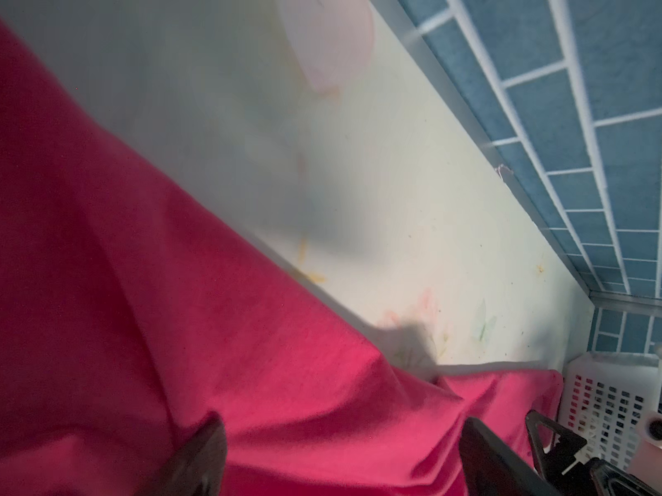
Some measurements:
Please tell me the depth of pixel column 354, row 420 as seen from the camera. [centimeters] approx. 12.2 cm
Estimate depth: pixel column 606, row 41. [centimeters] approx. 13.9 cm
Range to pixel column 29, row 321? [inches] approx. 2.6 in
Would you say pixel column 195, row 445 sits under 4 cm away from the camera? no
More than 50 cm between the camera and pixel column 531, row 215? no
